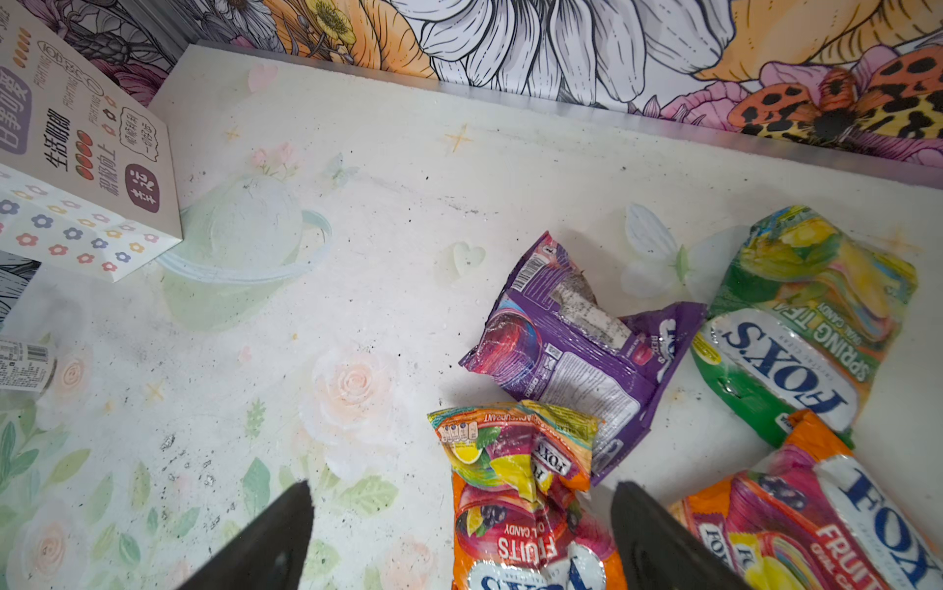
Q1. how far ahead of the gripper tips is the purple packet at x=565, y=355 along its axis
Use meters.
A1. The purple packet at x=565, y=355 is 0.142 meters ahead.

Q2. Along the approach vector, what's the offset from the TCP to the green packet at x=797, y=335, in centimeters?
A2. Approx. 11.0 centimeters.

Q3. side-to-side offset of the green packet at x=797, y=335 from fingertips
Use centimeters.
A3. That's 20.6 centimeters right.

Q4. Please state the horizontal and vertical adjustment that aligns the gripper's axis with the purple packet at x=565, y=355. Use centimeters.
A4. It's 7.9 centimeters right and 4.9 centimeters down.

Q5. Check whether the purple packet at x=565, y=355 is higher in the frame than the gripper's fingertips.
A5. Yes.

